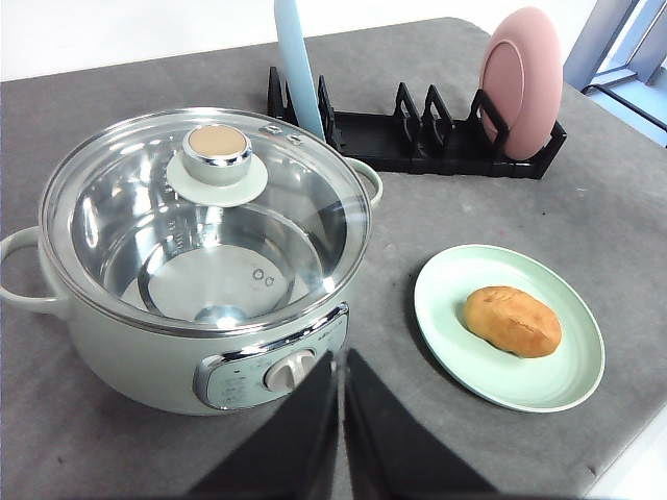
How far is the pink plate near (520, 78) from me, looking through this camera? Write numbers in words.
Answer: sixty-one centimetres
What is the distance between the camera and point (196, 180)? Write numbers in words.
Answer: thirty-three centimetres
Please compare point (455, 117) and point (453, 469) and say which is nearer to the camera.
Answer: point (453, 469)
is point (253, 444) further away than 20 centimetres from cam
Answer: no
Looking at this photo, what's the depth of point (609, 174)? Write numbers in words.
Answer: seventy-seven centimetres
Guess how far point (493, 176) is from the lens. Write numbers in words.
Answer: seventy centimetres
